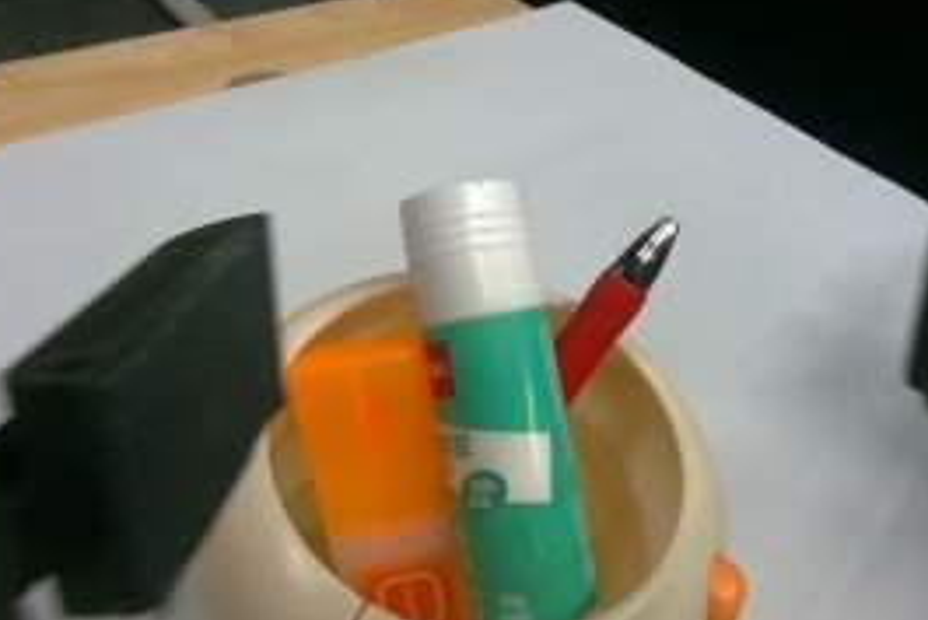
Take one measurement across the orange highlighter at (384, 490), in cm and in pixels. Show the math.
Real size ≈ 2.3 cm
Edges: (321, 503), (441, 479)
Size in pixels = √((441 − 321)² + (503 − 479)²) = 122 px
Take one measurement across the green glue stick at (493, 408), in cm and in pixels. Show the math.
Real size ≈ 2.3 cm
Edges: (440, 419), (561, 396)
Size in pixels = √((561 − 440)² + (419 − 396)²) = 123 px
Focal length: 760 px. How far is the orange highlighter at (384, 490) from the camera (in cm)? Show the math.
Depth = focal length × real size ÷ size in pixels = 760 × 2.3 ÷ 122 = 14.3 cm
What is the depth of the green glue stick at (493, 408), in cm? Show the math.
Depth = focal length × real size ÷ size in pixels = 760 × 2.3 ÷ 123 = 14.2 cm
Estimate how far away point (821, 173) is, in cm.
46.1
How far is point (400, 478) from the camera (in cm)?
14.3
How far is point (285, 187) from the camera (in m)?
0.336
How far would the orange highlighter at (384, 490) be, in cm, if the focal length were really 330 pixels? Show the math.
Depth = focal length × real size ÷ size in pixels = 330 × 2.3 ÷ 122 = 6.2 cm
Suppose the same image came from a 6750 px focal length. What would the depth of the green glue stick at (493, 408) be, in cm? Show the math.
Depth = focal length × real size ÷ size in pixels = 6750 × 2.3 ÷ 123 = 126.2 cm
